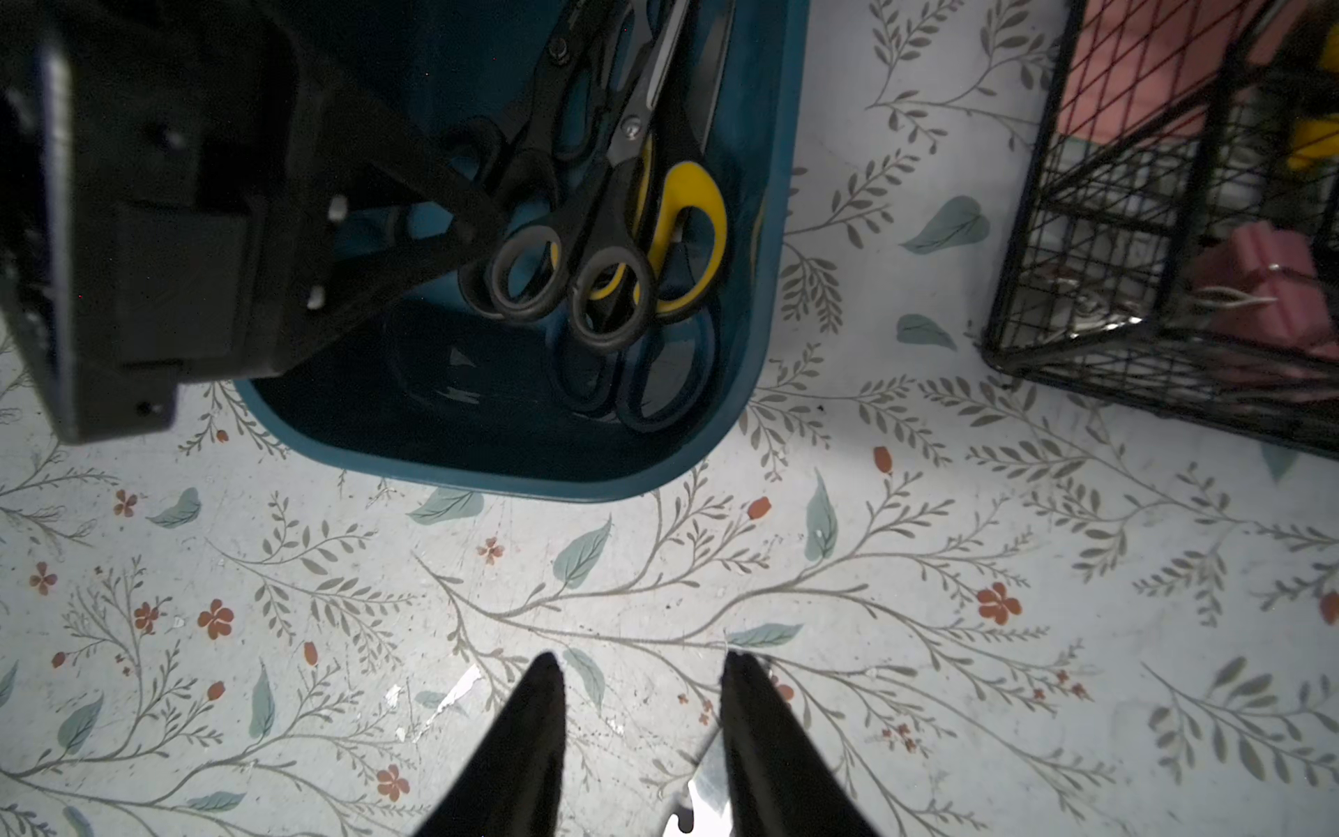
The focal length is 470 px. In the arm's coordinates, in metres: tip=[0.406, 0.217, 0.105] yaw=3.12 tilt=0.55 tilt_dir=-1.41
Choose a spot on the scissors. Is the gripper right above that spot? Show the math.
Scissors: pixel (588, 236)
Going straight down, the gripper lands at: (679, 564)
Offset right in the picture ~ -0.028 m
Offset up in the picture ~ 0.110 m
Picture right, in the arm's axes = (cos(yaw), sin(yaw)) = (cos(3.12), sin(3.12)) = (-1.000, 0.022)
Picture up, in the arm's axes = (-sin(yaw), cos(yaw)) = (-0.022, -1.000)
Move = offset right * picture right + offset up * picture up = -0.028 * (-1.000, 0.022) + 0.110 * (-0.022, -1.000) = (0.026, -0.111) m
Target = tip + move = (0.406, 0.217) + (0.026, -0.111) = (0.432, 0.106) m
Distance to move = sqrt(0.026**2 + (-0.111)**2) = 0.114 m
Lined up (within 0.02 m)? 0.114 >= 0.02, so no
